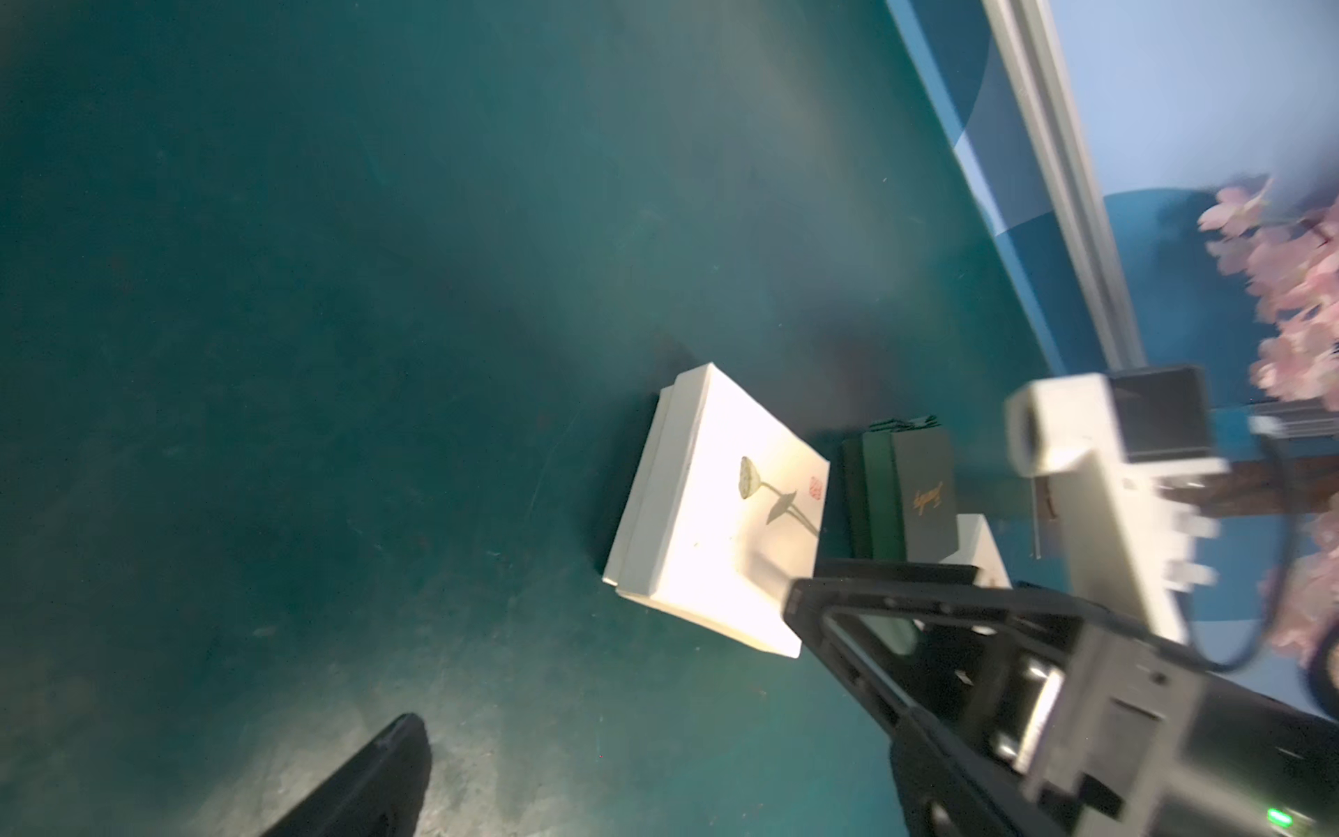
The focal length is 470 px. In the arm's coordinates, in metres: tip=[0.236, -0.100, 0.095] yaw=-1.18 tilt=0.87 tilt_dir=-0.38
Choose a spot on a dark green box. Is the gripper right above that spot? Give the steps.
Dark green box: pixel (920, 501)
Where the gripper would land: (506, 628)
Offset right in the picture ≈ 0.238 m
Offset up in the picture ≈ 0.038 m
Picture right, in the arm's axes = (cos(yaw), sin(yaw)) = (cos(-1.18), sin(-1.18)) = (0.381, -0.925)
Picture up, in the arm's axes = (-sin(yaw), cos(yaw)) = (0.925, 0.381)
Move = offset right · picture right + offset up · picture up = 0.238 · (0.381, -0.925) + 0.038 · (0.925, 0.381) = (0.126, -0.206) m
New position = tip + move = (0.236, -0.100) + (0.126, -0.206) = (0.362, -0.306) m
Length of the move = √(0.126² + (-0.206)²) = 0.241 m
Lined up (within 0.02 m)? 0.241 ≥ 0.02, so no
